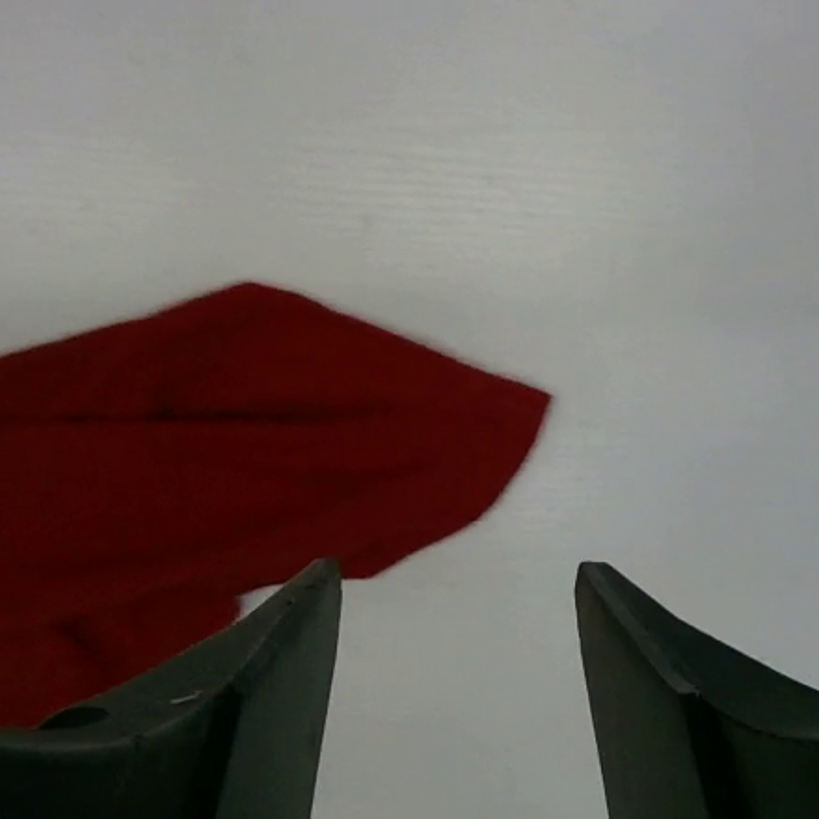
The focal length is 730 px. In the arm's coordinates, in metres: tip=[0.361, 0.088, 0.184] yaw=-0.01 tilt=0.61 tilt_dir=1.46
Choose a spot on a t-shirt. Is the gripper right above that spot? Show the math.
T-shirt: pixel (142, 468)
Where the gripper would land: (418, 413)
Offset right in the image: about -0.128 m
Offset up in the image: about -0.021 m
Image right, in the arm's axes = (cos(yaw), sin(yaw)) = (cos(-0.01), sin(-0.01)) = (1.000, -0.010)
Image up, in the arm's axes = (-sin(yaw), cos(yaw)) = (0.010, 1.000)
Move = offset right * image right + offset up * image up = -0.128 * (1.000, -0.010) + (-0.021) * (0.010, 1.000) = (-0.128, -0.020) m
New position = tip + move = (0.361, 0.088) + (-0.128, -0.020) = (0.233, 0.068) m
Distance to move = sqrt((-0.128)^2 + (-0.020)^2) = 0.130 m
Lined up (within 0.02 m)? 0.130 >= 0.02, so no
